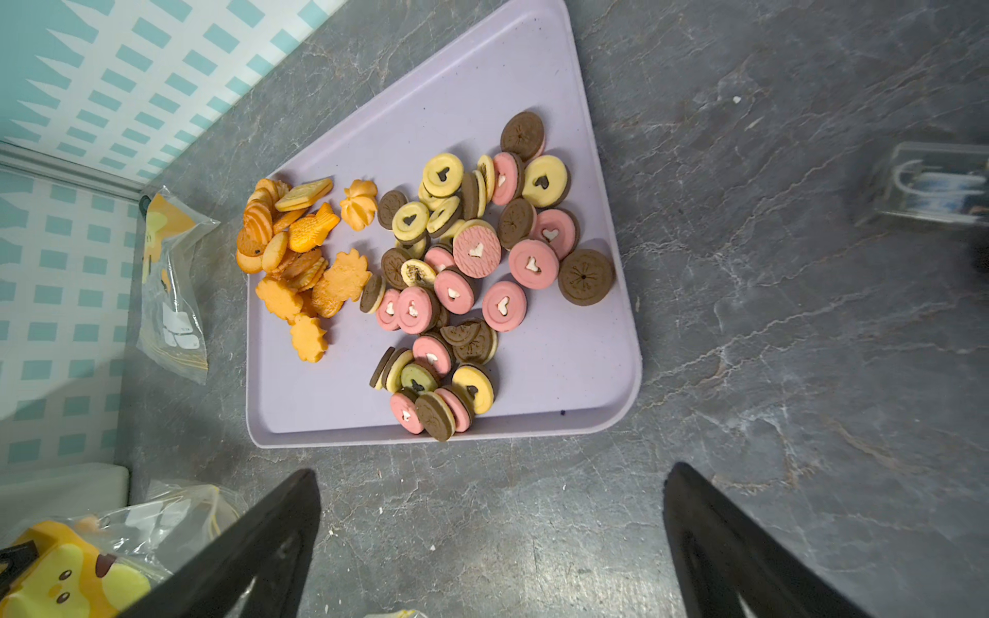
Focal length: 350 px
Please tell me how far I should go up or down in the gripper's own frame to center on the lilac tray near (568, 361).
1.4in down

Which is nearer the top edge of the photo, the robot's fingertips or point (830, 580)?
the robot's fingertips

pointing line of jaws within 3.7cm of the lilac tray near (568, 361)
no

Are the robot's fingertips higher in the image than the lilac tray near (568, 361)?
no

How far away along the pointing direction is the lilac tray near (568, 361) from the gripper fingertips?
roughly 4.2in

